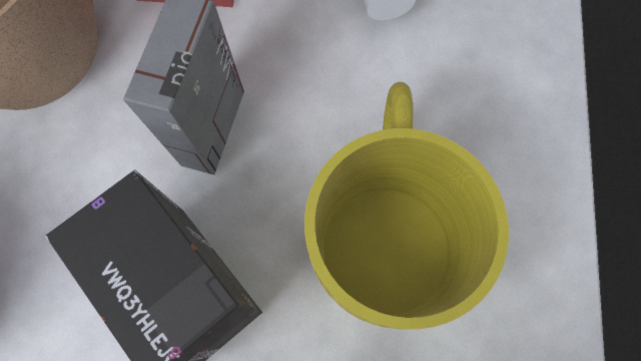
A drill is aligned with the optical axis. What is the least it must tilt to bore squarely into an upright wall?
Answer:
73°
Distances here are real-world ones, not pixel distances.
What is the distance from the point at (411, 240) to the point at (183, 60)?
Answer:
15.1 cm
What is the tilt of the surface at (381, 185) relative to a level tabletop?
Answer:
83°
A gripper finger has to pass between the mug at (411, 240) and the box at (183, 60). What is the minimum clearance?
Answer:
6.7 cm
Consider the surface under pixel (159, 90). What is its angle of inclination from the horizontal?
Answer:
0°
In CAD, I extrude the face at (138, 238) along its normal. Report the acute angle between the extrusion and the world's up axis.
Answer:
0°
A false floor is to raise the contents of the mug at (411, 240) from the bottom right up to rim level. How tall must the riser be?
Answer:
7.2 cm
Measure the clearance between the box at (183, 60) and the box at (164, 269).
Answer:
2.5 cm
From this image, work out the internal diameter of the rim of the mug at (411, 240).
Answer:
7.6 cm
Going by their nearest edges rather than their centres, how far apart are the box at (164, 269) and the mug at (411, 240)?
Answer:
3.3 cm
